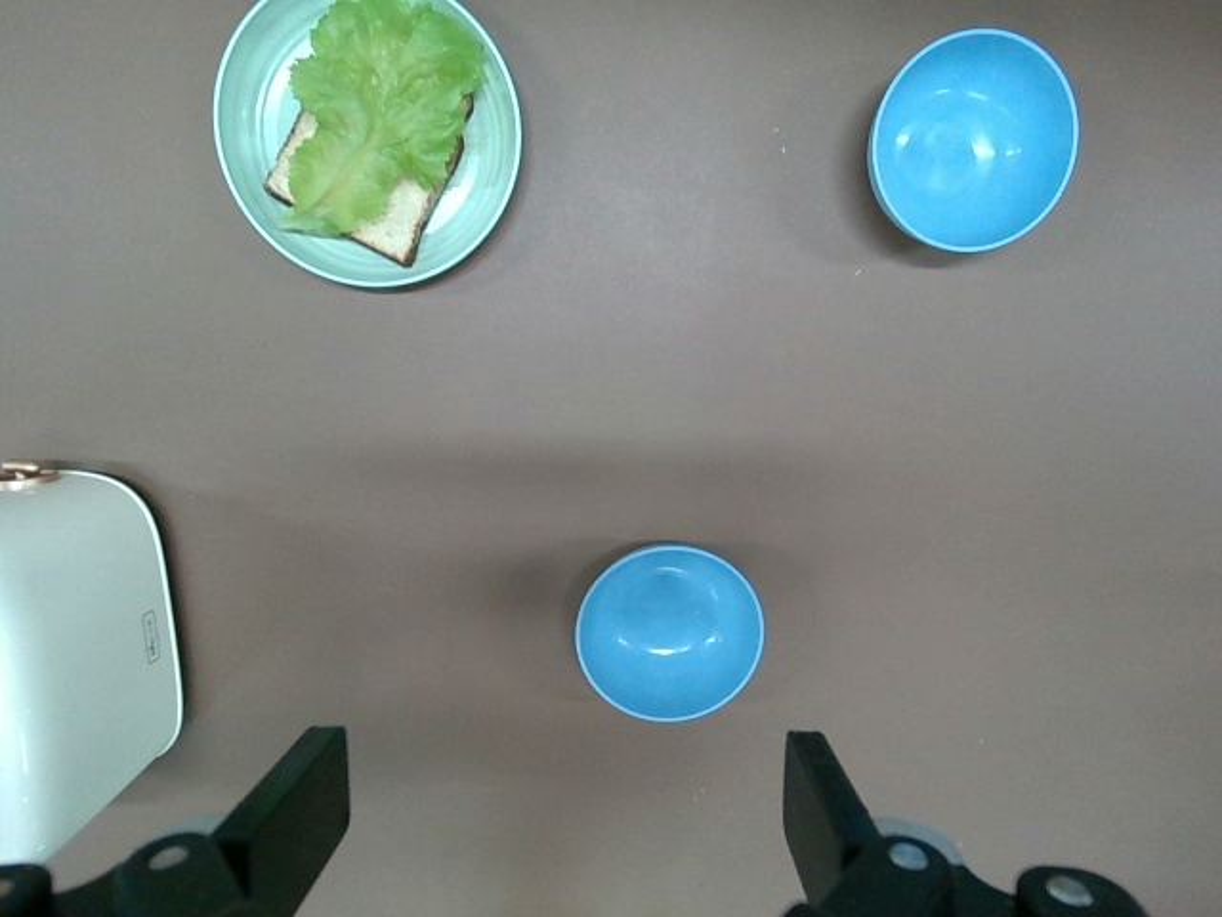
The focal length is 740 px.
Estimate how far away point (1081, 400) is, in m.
0.55
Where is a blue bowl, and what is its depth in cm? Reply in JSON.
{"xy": [974, 138], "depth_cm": 51.0}
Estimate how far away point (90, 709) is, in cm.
46.6
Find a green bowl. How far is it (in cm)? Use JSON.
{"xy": [256, 109], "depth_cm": 49.0}
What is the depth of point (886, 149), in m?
0.50
